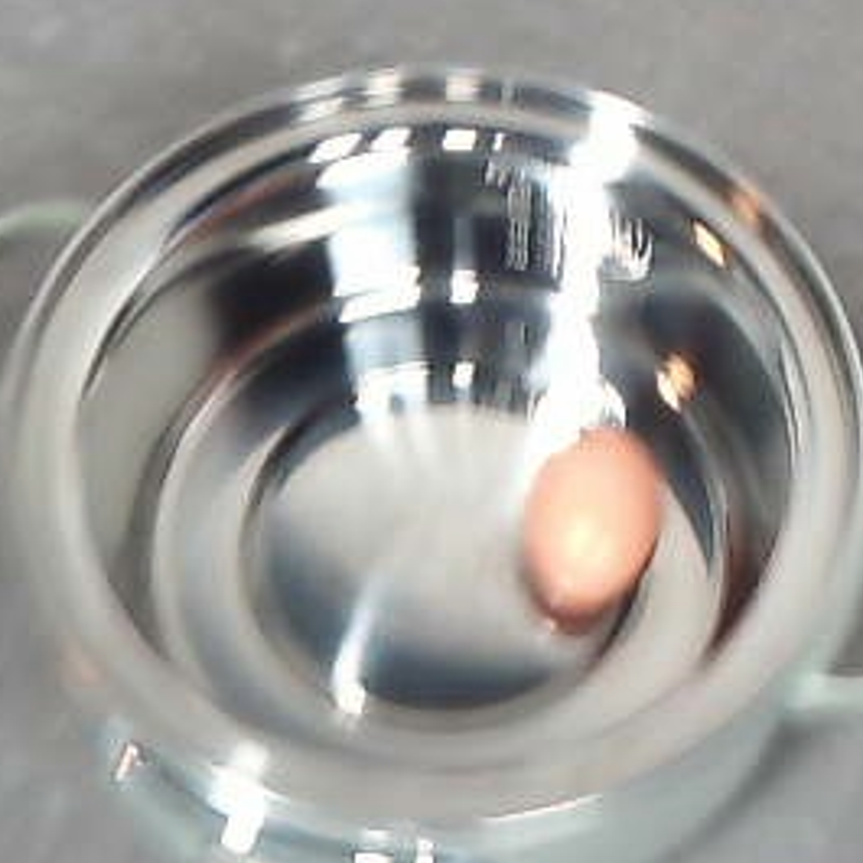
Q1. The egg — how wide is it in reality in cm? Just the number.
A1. 4.7

